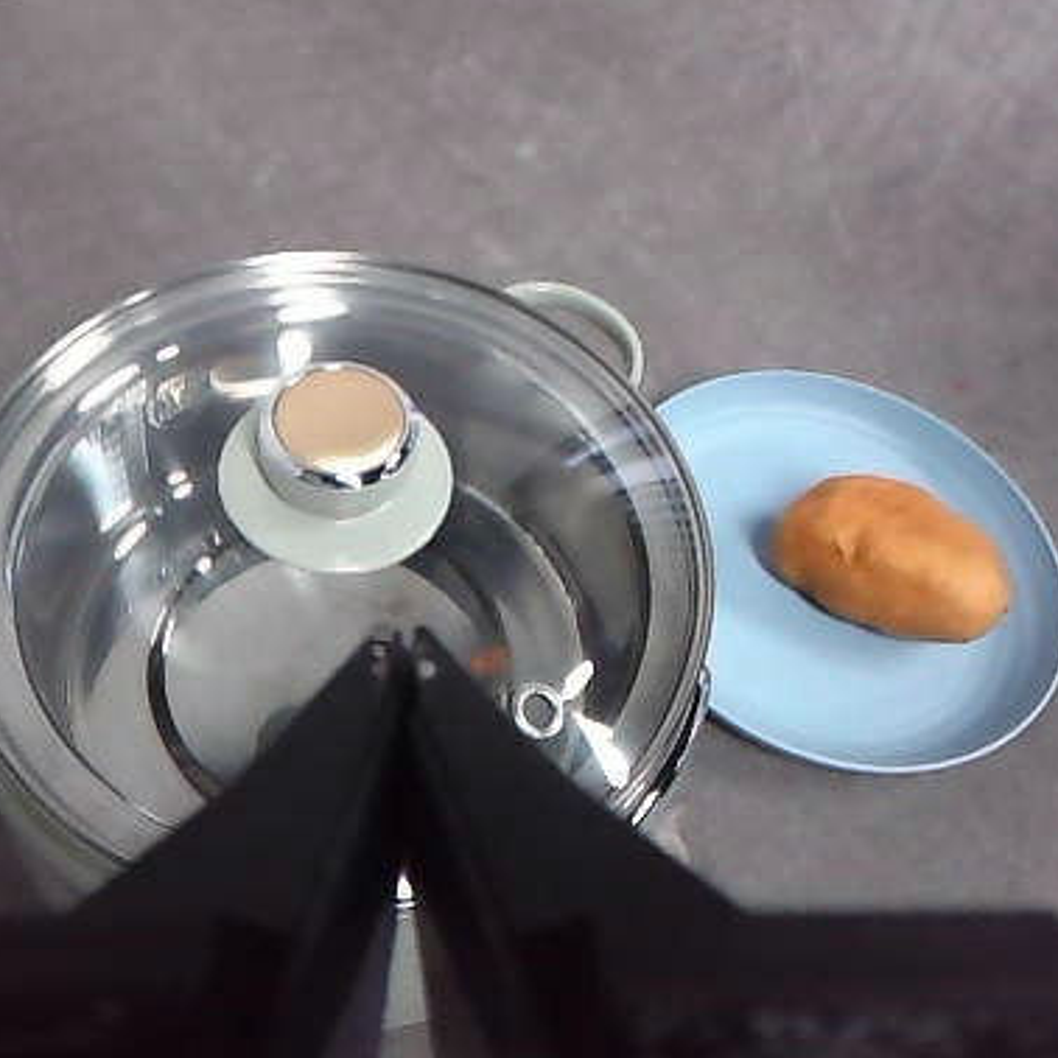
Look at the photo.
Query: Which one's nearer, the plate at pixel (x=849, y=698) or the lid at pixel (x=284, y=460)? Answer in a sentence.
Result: Comparing the plate at pixel (x=849, y=698) with the lid at pixel (x=284, y=460), the nearer to the camera is the lid.
